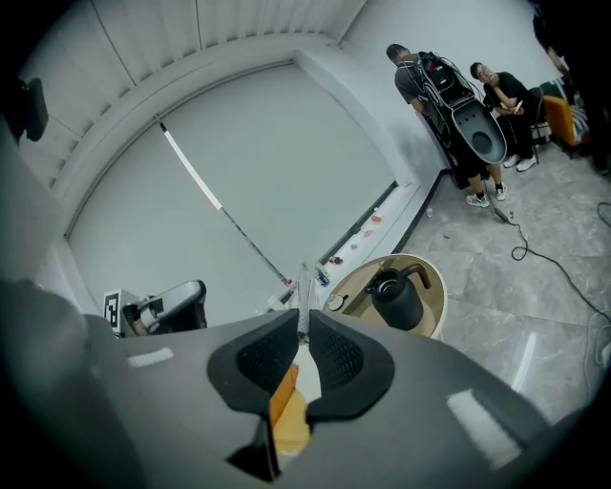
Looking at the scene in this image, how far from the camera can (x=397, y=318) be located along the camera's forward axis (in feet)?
1.16

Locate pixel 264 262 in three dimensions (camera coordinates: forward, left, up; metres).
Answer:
(1.106, 0.322, -0.179)

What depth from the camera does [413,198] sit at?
1.37 metres

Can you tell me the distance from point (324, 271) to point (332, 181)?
2.691ft

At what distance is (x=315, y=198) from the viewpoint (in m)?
1.23

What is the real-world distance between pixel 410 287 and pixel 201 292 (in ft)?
1.54

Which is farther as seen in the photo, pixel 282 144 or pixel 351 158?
pixel 351 158

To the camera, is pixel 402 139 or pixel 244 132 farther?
pixel 402 139

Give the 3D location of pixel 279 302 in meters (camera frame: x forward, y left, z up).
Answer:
(1.020, 0.198, -0.471)

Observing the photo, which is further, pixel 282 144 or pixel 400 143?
pixel 400 143

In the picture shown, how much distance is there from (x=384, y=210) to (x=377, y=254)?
518 millimetres

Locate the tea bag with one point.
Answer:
(302, 286)

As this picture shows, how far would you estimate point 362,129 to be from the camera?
141.1 cm

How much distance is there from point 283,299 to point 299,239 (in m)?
0.54

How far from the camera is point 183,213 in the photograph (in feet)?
2.97

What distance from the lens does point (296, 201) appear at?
3.865ft

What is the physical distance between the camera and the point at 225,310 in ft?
3.31

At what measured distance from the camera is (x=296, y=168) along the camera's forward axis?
117.5cm
